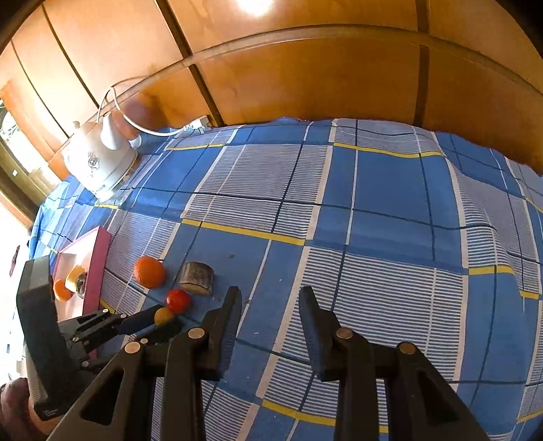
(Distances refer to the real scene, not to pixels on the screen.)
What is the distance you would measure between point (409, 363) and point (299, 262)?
0.500ft

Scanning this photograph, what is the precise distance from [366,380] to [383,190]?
0.218m

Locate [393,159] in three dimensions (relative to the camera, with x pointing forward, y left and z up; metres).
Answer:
(0.245, -0.161, 0.083)

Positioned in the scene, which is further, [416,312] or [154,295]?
[154,295]

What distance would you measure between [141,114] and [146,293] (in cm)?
45.7

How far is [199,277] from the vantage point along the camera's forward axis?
0.191m

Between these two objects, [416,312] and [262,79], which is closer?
[416,312]

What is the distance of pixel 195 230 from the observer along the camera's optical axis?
25.9 cm

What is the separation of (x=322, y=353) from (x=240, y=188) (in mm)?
240

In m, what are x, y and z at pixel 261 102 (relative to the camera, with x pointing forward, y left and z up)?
(0.356, 0.018, 0.219)

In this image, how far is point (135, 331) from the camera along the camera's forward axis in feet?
0.543

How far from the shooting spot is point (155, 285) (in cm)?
21.0

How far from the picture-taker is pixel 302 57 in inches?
10.33

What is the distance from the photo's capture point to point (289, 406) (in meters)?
0.126

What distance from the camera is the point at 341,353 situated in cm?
6.7

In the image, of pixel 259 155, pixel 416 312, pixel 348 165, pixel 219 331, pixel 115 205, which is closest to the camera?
pixel 219 331

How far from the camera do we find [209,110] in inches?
15.63

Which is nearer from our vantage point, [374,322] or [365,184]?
[374,322]

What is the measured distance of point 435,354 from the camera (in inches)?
4.62

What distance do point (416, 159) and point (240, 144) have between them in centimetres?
26.9

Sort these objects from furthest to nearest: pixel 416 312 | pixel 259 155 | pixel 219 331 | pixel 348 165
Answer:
pixel 259 155 → pixel 348 165 → pixel 416 312 → pixel 219 331

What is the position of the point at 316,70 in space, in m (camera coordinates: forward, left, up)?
(0.275, -0.071, 0.239)

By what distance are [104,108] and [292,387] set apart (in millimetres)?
745
